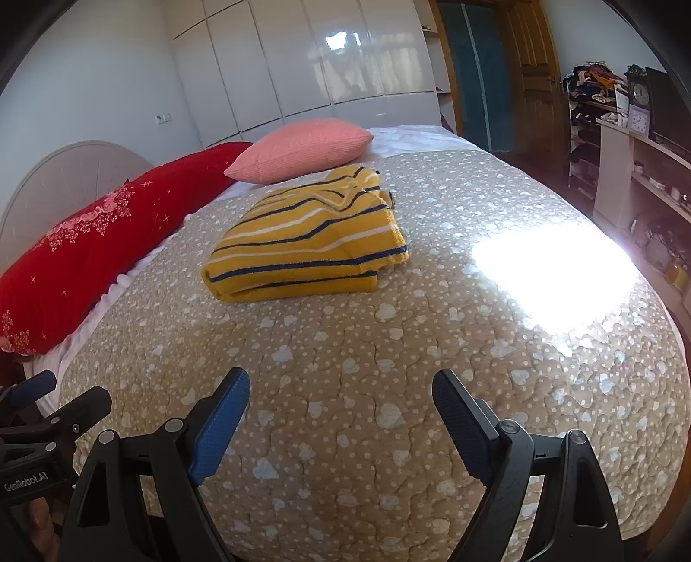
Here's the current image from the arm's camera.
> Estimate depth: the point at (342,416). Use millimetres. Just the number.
165
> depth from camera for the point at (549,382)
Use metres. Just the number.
0.134
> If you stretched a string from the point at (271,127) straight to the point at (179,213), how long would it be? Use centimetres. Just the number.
171.1
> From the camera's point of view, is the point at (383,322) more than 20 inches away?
No.
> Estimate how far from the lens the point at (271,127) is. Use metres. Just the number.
1.874
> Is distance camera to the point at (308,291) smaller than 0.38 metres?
Yes.
